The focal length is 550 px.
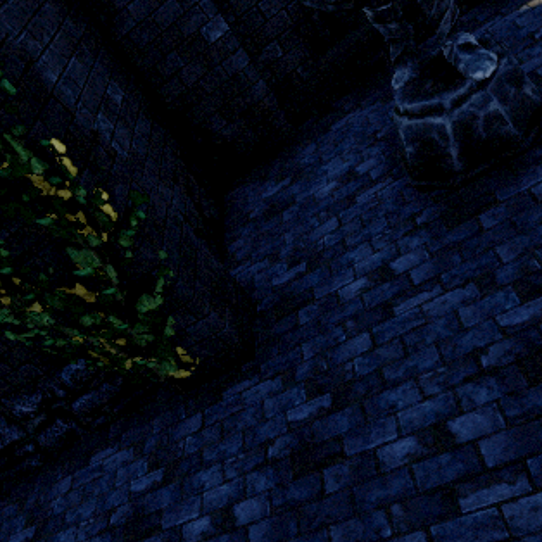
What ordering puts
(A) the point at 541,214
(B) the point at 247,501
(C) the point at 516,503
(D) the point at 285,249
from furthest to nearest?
(D) the point at 285,249 > (A) the point at 541,214 > (B) the point at 247,501 > (C) the point at 516,503

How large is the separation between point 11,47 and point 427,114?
2844mm

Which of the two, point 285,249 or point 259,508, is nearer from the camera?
point 259,508

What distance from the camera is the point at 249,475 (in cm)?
362

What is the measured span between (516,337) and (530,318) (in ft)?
0.47

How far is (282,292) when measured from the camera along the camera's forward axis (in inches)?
190

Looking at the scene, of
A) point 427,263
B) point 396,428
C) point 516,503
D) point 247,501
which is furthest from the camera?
point 427,263

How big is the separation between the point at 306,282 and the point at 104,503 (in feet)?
8.16

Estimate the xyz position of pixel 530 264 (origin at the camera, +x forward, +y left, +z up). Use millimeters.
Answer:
(3538, -1610, 10)

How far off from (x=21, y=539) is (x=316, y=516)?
3035 millimetres

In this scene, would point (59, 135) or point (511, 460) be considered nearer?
point (511, 460)

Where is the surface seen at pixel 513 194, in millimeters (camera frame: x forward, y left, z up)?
(4050, -1689, 501)

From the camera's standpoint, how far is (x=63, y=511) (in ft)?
14.7

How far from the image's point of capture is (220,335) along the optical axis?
424 cm

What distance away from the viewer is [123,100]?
550 centimetres

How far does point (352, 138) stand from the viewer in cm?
588

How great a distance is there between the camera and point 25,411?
193 inches

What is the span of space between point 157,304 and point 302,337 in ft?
3.78

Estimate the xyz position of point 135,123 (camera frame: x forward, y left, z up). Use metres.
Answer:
(5.49, 1.30, 1.36)

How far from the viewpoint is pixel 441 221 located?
428 centimetres

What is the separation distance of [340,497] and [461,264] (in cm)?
179

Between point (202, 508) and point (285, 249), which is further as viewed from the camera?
point (285, 249)

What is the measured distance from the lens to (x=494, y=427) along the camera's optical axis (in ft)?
9.58
